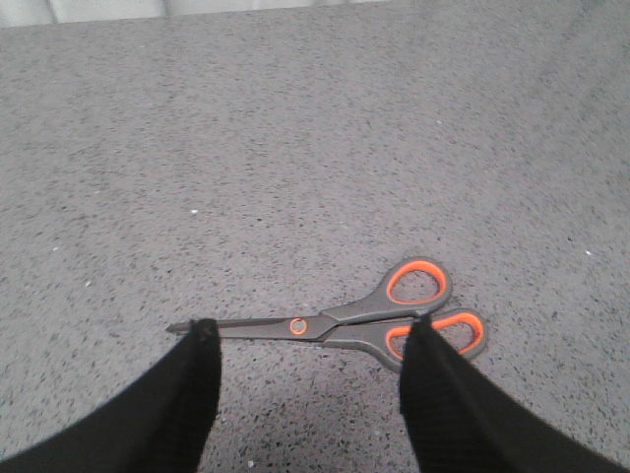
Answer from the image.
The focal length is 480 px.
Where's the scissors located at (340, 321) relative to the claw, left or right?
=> right
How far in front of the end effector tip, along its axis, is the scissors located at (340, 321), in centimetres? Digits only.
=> 17.0
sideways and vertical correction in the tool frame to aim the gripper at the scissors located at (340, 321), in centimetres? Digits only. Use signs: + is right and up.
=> (1.8, -10.0)
